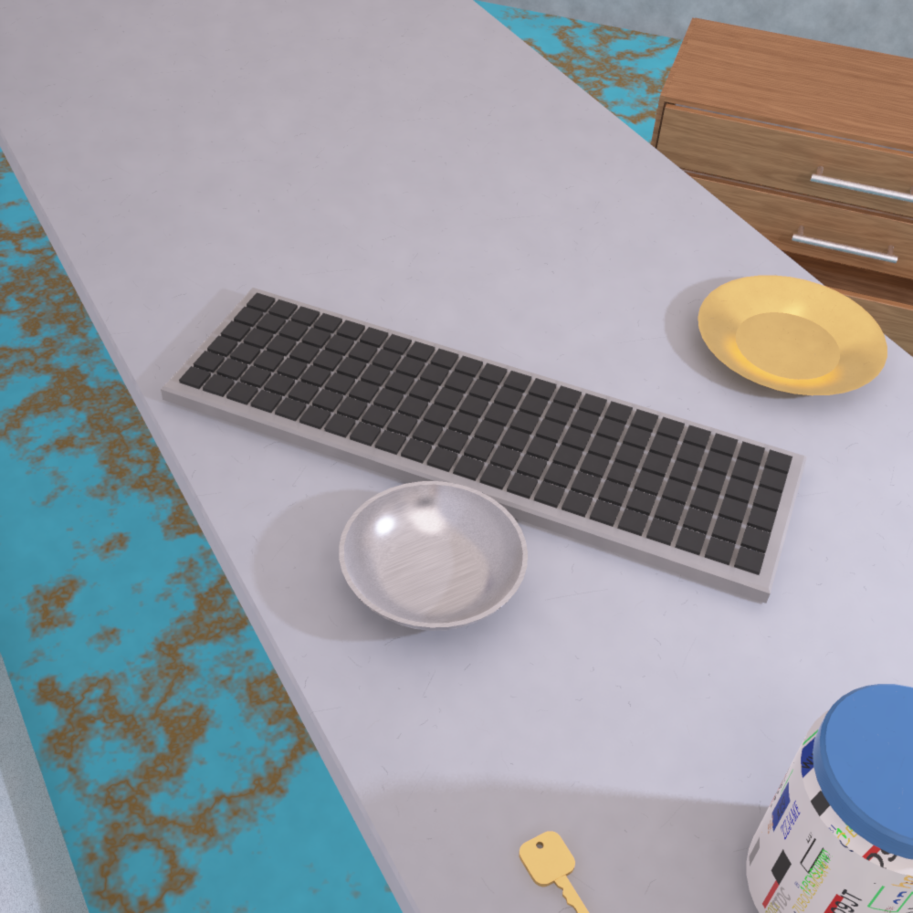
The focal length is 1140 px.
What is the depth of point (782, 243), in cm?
175.7
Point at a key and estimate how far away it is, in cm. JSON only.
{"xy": [551, 865], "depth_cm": 58.2}
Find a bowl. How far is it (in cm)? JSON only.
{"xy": [433, 555], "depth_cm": 71.9}
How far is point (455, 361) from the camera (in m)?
0.832
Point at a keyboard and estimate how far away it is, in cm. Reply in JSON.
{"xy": [501, 438], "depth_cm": 78.2}
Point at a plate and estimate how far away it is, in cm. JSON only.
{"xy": [792, 335], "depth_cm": 89.3}
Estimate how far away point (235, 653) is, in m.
1.574
